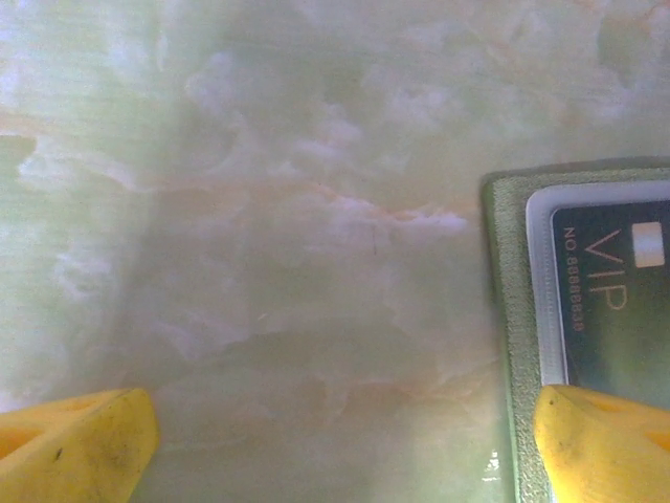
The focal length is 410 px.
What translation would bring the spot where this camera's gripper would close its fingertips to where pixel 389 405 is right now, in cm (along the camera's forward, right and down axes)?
(0.6, 1.3, 0.8)

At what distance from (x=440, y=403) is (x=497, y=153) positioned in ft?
0.218

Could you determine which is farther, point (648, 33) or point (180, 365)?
point (648, 33)

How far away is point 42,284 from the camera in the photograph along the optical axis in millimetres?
90

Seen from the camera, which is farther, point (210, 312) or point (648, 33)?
point (648, 33)

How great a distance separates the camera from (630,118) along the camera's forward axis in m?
0.115

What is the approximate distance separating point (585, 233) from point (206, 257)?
9.3 cm

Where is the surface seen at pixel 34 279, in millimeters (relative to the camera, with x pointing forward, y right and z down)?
(90, -67, 6)

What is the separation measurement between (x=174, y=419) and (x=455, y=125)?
0.327 ft

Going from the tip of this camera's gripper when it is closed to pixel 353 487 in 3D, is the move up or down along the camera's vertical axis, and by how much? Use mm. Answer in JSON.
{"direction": "down", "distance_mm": 28}

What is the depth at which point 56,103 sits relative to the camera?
0.092 metres

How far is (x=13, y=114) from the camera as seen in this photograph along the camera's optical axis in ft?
0.297

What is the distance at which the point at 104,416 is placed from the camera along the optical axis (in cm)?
7.7

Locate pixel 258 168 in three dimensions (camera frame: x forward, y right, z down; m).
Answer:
(0.098, -0.018, -0.020)

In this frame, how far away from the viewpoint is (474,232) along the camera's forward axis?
10.6cm

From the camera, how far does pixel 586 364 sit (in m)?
0.101

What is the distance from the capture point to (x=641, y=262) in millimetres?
102

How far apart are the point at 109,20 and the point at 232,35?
1.10 inches

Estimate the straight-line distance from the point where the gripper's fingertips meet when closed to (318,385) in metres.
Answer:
0.007

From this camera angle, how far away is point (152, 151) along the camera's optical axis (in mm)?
95

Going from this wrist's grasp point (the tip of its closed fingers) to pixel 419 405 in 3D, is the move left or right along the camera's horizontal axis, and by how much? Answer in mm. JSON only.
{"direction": "right", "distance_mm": 20}

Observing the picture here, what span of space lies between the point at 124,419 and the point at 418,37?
0.113 meters

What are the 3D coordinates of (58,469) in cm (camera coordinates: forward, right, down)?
(6.6, -4.5, 3.5)

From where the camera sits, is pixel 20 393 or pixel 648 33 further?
pixel 648 33

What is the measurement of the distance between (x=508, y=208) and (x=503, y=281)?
0.063 feet
